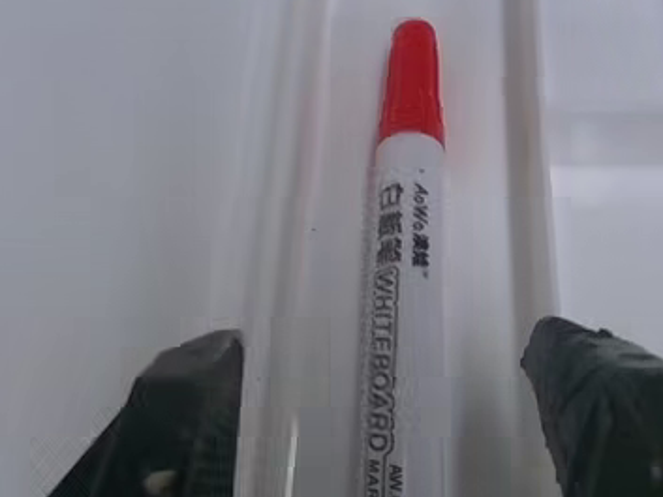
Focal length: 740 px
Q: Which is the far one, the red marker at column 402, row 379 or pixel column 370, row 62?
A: pixel column 370, row 62
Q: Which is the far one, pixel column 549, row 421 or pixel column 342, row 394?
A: pixel column 342, row 394
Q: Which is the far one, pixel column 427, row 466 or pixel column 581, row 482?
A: pixel column 427, row 466
